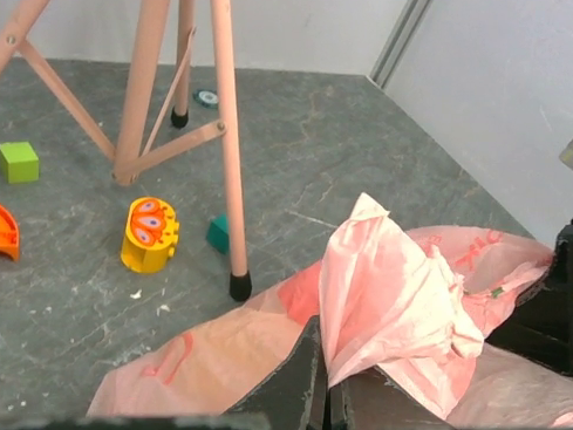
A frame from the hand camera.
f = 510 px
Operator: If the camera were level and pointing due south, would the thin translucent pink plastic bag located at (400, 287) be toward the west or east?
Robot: west
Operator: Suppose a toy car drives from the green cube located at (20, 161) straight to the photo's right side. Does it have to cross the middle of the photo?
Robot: yes
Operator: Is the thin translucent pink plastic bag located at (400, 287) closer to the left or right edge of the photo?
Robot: right
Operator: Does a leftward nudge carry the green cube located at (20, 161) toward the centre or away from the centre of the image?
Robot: away from the centre
